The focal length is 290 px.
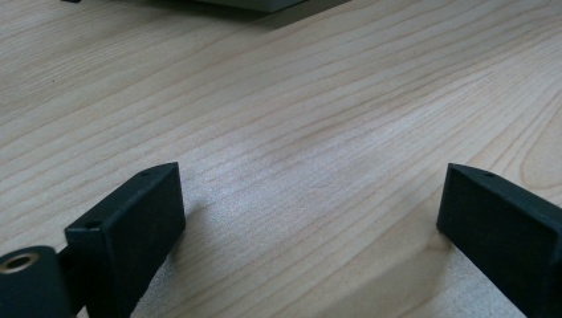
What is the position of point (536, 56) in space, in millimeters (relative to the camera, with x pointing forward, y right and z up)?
(139, 124, 50)

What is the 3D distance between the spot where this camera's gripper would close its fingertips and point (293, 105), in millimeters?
35

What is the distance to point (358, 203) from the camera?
0.352 feet

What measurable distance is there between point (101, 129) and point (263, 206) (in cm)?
7.8

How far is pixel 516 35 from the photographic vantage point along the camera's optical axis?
14.6cm

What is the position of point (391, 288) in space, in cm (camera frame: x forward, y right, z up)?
(9.4, 3.6, -4.2)

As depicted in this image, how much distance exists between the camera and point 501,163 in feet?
0.374

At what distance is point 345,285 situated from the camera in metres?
0.094

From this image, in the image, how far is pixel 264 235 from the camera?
0.102m

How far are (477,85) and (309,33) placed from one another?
8.4 cm

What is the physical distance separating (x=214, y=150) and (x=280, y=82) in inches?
1.76

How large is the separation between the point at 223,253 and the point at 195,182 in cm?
3.4

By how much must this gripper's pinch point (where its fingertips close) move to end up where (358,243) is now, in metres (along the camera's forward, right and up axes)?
(-0.013, 0.018, -0.022)

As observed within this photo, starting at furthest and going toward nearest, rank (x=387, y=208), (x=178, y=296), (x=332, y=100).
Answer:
(x=332, y=100)
(x=387, y=208)
(x=178, y=296)

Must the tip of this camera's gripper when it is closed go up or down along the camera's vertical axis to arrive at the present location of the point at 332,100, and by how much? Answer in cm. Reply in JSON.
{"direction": "up", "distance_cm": 3.4}

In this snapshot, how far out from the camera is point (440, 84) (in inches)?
5.21

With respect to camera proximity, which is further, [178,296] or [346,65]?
[346,65]

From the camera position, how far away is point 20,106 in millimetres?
129

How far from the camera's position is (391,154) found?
11.6 centimetres

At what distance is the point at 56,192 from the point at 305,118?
4.05 inches

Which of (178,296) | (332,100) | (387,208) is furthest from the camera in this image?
(332,100)

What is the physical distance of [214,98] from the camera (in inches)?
5.11

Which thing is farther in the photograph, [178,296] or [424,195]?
[424,195]

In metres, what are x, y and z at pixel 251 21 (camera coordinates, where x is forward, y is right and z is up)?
(0.153, -0.016, 0.073)

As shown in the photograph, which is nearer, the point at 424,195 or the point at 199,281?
the point at 199,281

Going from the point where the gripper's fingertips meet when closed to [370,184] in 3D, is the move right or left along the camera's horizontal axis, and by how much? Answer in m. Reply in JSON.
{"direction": "right", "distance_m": 0.025}

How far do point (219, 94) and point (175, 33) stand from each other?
0.049 meters
